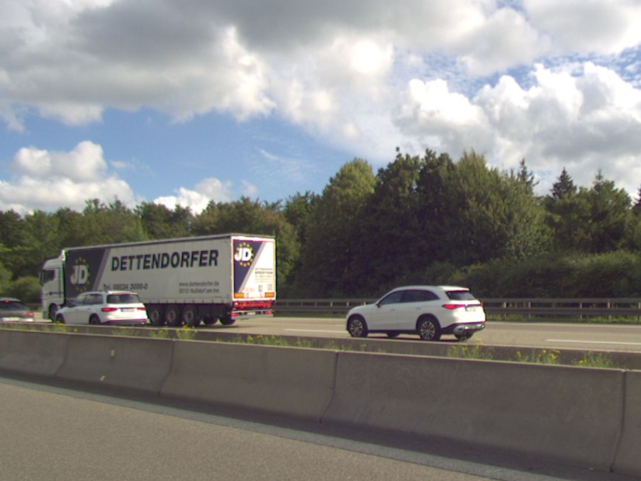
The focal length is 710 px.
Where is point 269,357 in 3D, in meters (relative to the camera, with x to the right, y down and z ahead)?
(-0.63, 1.44, 9.00)

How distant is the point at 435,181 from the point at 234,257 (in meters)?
21.8

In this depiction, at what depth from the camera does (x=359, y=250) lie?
160ft

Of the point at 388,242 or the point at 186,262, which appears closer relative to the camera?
the point at 186,262

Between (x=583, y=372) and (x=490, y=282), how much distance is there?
116 ft

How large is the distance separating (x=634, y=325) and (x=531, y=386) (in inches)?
958

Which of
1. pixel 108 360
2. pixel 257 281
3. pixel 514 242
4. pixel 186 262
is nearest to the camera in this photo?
pixel 108 360

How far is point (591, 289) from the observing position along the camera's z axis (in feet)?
115

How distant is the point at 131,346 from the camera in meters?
11.5

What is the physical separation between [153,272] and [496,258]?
20.7 meters

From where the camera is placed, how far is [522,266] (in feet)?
126

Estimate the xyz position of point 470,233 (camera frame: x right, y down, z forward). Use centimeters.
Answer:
(956, -49, 4411)

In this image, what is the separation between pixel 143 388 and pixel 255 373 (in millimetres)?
2603

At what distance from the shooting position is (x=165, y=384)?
10.5 m

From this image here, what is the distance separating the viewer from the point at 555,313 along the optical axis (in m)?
30.6

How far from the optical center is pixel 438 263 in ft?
150

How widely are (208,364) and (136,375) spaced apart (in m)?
1.87

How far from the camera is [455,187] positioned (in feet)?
151

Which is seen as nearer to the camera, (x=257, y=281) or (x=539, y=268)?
(x=257, y=281)

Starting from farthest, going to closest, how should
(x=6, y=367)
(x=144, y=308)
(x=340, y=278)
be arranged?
(x=340, y=278) > (x=144, y=308) > (x=6, y=367)

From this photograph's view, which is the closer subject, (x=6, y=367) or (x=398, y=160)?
(x=6, y=367)

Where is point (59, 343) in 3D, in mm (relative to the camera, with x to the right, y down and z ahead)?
(-4706, 1850, 13486)

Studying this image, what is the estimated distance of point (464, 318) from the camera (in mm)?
19116
